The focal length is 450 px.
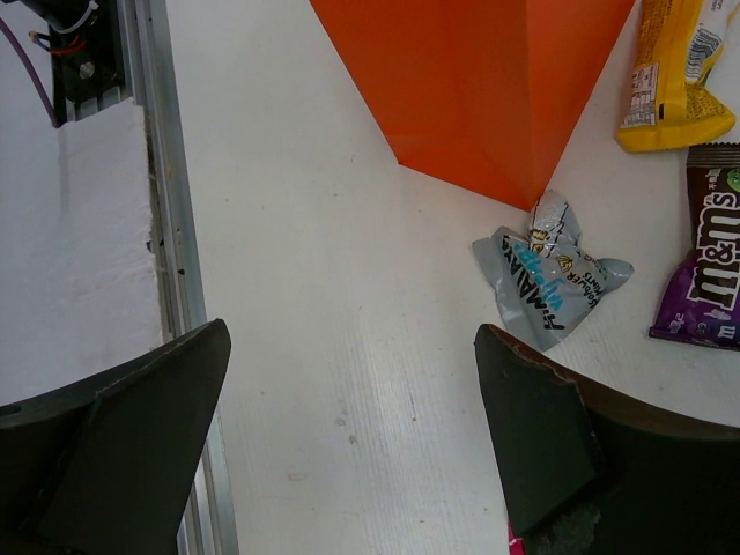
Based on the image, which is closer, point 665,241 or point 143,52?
point 665,241

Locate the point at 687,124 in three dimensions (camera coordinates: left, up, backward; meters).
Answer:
(-0.199, 0.100, -0.280)

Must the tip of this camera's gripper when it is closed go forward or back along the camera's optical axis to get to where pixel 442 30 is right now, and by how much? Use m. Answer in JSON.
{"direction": "forward", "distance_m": 0.030}

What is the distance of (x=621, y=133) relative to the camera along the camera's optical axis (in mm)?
306

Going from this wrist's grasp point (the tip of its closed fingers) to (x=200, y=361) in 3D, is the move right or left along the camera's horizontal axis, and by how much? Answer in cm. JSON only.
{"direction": "left", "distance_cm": 4.1}

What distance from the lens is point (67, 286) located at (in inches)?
17.21

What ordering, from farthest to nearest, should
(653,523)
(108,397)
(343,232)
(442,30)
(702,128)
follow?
(343,232), (702,128), (442,30), (108,397), (653,523)

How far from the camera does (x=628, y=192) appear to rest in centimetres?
30.6

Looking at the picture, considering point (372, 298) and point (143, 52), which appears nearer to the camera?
point (372, 298)

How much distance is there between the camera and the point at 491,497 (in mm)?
295

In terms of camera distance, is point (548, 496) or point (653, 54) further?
point (653, 54)

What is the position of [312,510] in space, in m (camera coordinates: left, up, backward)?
(0.042, -0.164, -0.327)

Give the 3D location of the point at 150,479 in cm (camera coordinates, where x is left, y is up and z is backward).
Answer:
(4.8, -4.2, -9.8)

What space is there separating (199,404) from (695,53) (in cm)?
34.4

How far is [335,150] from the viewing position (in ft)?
1.239

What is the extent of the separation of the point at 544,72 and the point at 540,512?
17.5 centimetres

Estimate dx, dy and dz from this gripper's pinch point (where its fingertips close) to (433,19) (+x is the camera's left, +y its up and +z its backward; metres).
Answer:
(-0.031, 0.120, -0.026)

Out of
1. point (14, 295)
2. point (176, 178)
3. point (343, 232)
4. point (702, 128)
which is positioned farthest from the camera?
point (14, 295)

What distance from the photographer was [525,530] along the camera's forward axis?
103 mm

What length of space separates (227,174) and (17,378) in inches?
11.33

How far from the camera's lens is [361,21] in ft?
0.633

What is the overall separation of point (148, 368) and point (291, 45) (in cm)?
39.3

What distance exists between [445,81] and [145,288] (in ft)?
1.051

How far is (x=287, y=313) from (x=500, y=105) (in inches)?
8.87

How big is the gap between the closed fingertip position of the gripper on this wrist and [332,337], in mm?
201

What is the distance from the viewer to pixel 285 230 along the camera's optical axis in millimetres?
377

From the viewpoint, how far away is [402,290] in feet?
1.111
